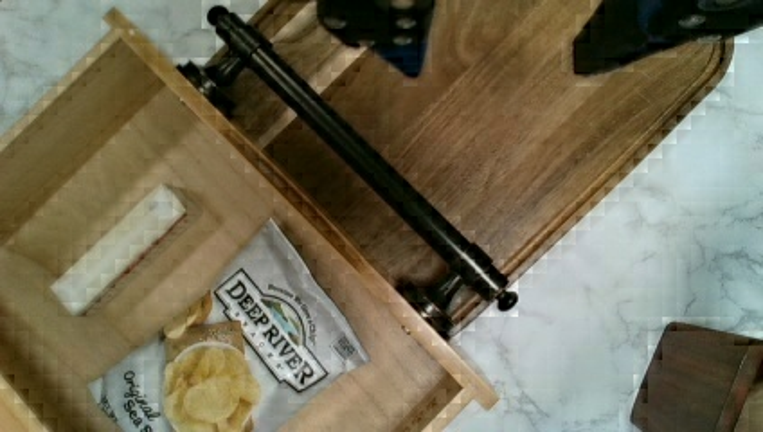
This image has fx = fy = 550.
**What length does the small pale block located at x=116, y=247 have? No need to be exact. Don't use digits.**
One hundred fourteen millimetres.

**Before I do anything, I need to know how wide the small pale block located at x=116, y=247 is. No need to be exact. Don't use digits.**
Twenty-nine millimetres.

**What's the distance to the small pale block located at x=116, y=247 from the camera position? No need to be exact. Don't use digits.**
Four hundred thirteen millimetres.

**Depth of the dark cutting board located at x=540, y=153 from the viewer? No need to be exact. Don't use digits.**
Four hundred fifty-one millimetres.

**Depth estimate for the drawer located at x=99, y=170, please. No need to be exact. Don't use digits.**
Four hundred fifty-five millimetres.

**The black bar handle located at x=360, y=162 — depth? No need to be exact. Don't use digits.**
Three hundred eighty-nine millimetres.

